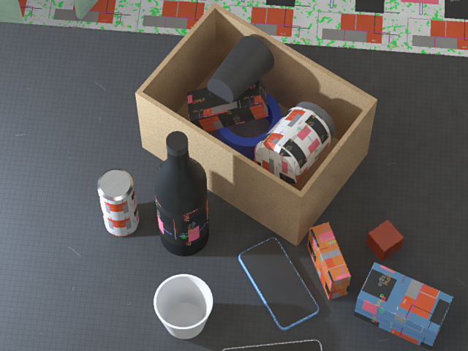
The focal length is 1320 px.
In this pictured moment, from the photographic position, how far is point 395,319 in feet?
6.316

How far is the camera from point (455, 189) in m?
2.083

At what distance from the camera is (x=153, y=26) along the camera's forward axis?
3.175 m

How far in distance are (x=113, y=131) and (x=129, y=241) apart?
0.646ft

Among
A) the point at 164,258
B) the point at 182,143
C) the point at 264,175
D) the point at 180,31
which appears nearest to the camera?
the point at 182,143

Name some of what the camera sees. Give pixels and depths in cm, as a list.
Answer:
- cube [385, 240]: 200.0 cm
- cup [183, 305]: 199.0 cm

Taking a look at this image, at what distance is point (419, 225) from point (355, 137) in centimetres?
19.0

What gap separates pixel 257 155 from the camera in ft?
6.471

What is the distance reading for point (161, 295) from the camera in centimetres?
193.9

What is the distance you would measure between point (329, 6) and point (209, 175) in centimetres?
126.2

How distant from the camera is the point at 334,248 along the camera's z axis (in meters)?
1.959

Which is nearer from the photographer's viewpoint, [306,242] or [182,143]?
[182,143]

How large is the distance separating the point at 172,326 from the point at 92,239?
0.750 ft

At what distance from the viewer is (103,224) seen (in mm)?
2056

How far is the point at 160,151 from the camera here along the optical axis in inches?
82.02

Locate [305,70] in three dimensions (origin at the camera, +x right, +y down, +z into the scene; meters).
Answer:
(0.109, -0.160, 2.014)

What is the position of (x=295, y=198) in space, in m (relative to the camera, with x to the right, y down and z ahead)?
(0.089, 0.033, 1.902)

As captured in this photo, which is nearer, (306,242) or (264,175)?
(264,175)
